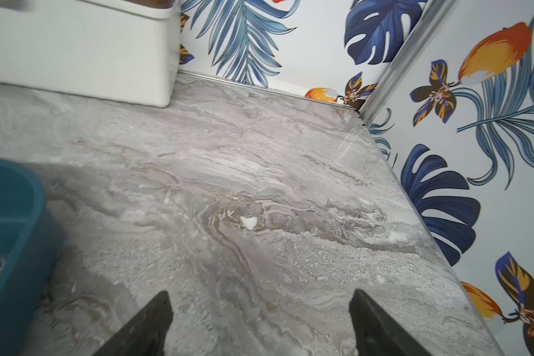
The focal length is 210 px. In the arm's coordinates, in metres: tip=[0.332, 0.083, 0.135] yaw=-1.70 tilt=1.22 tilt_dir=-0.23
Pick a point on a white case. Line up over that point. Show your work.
White case: pixel (100, 48)
Going straight down, the gripper lands at: (227, 343)
Error right in the picture ≈ -0.204 m
Error up in the picture ≈ 0.267 m
Picture right, in the arm's axes = (cos(yaw), sin(yaw)) = (cos(-1.70), sin(-1.70)) = (-0.129, -0.992)
Picture up, in the arm's axes = (-sin(yaw), cos(yaw)) = (0.992, -0.129)
Move = error right × picture right + error up × picture up = -0.204 × (-0.129, -0.992) + 0.267 × (0.992, -0.129) = (0.291, 0.168) m
Goal = tip + move = (0.332, 0.083) + (0.291, 0.168) = (0.623, 0.251) m
Distance to move = √(0.291² + 0.168²) = 0.336 m
Lined up already (within 0.02 m)? 0.336 ≥ 0.02, so no
